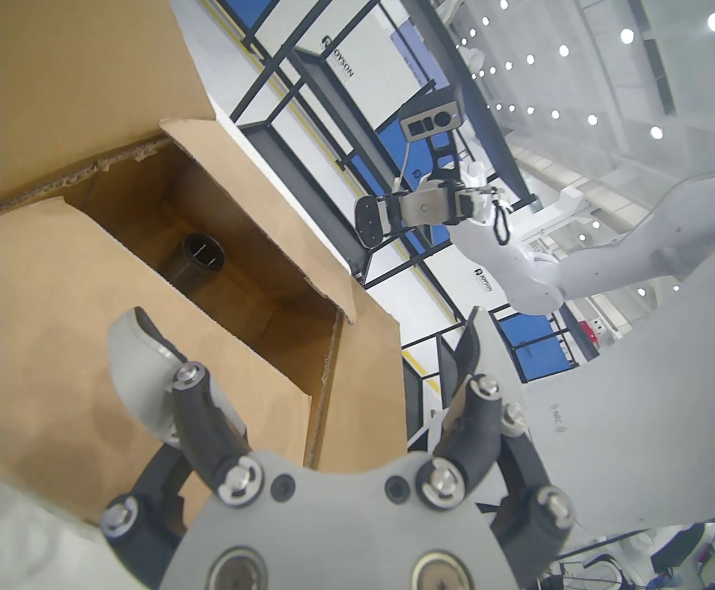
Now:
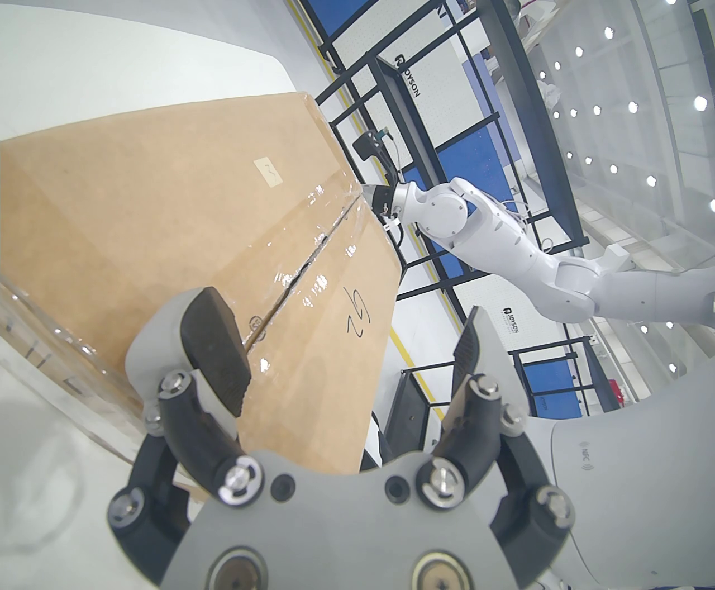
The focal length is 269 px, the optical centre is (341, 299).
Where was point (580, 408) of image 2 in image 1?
[561, 347]
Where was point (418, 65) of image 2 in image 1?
[346, 43]
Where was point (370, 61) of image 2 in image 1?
[288, 54]
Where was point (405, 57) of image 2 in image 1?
[331, 37]
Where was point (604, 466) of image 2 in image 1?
[576, 424]
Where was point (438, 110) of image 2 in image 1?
[375, 86]
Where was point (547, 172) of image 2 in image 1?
[485, 136]
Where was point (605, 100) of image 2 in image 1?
[537, 48]
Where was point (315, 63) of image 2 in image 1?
[240, 58]
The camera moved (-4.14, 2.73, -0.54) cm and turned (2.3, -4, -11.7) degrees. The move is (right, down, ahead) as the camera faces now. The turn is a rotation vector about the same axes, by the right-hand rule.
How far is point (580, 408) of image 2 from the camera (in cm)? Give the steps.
Same point in image 1: (561, 347)
Lens distortion: too large to triangulate
Depth by eye ≈ 291.7 cm
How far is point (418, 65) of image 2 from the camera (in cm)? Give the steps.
Same point in image 1: (346, 43)
Lens distortion: too large to triangulate
Depth by eye ≈ 222.9 cm
